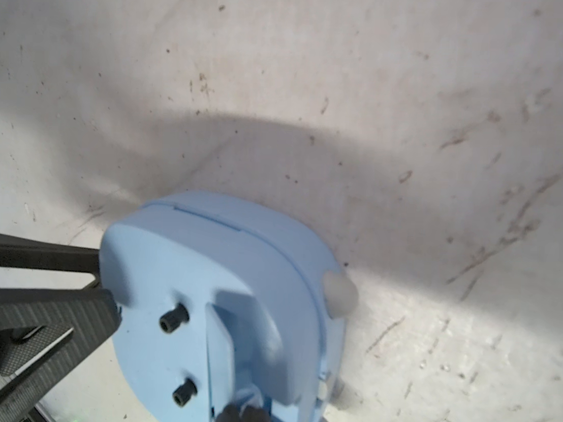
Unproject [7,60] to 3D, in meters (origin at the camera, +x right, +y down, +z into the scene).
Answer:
(-0.168, -0.086, 0.195)

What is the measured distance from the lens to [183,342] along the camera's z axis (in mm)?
110

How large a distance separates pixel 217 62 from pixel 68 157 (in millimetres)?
126

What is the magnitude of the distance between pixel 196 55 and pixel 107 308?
3.54 inches

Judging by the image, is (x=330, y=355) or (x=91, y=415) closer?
(x=330, y=355)

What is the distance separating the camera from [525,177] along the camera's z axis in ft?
0.286

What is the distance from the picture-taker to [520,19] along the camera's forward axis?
0.080m

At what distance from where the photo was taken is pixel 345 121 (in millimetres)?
103

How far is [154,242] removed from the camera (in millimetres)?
105

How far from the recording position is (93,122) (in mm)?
166

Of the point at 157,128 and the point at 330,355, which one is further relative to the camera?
the point at 157,128

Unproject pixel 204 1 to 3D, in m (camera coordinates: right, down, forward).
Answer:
(-0.027, -0.064, 0.116)

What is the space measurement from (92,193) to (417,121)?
0.557 feet

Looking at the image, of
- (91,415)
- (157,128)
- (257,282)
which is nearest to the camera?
(257,282)

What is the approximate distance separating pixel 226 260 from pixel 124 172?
0.099 meters

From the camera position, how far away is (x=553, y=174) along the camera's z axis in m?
0.084

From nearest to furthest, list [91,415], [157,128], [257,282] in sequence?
[257,282], [157,128], [91,415]

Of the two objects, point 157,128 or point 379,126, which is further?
point 157,128

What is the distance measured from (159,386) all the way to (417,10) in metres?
0.140

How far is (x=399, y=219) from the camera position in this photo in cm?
10.4

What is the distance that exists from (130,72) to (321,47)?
0.284 ft

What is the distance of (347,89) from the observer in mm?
101

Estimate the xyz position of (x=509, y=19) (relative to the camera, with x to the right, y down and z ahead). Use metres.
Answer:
(0.047, -0.037, 0.081)
